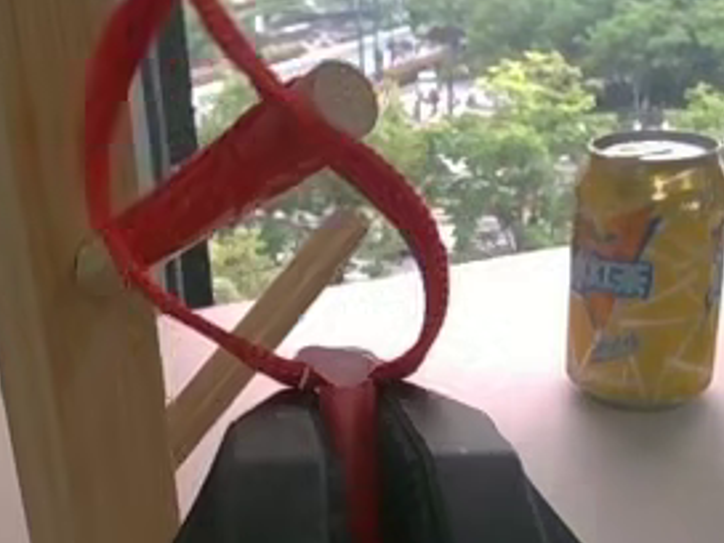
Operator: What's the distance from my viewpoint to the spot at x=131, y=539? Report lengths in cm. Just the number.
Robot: 17.0
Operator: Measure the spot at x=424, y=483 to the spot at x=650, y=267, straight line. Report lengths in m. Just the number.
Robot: 0.392
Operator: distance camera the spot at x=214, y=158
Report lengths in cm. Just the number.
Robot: 11.5
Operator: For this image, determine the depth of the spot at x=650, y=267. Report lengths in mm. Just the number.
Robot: 452
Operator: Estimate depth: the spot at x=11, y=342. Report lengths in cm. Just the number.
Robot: 16.0
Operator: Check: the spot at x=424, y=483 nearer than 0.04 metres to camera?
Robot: nope
